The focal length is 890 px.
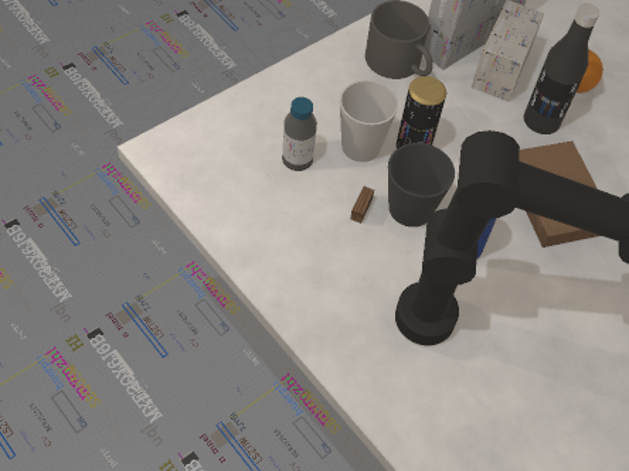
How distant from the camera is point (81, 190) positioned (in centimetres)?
212.5

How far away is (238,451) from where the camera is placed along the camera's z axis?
1810 millimetres

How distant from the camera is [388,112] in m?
1.262

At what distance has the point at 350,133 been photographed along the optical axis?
1.243 m

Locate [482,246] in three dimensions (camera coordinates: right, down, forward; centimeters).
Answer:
(22.7, 1.5, 118.8)

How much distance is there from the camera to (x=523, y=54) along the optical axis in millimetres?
1318

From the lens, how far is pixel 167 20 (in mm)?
2443

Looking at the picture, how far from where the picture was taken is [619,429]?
1098mm

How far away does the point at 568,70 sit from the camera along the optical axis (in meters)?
1.232

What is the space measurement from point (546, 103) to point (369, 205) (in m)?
0.313

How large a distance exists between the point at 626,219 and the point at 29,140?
1.635 meters

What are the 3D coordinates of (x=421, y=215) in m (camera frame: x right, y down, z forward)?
(0.147, -0.027, 1.209)

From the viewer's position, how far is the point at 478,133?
0.888 metres

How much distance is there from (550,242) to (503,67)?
0.948ft

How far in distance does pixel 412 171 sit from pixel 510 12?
0.335m

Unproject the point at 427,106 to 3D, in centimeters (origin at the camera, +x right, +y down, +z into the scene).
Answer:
(15.4, -17.6, 119.8)

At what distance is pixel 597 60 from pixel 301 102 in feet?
1.637
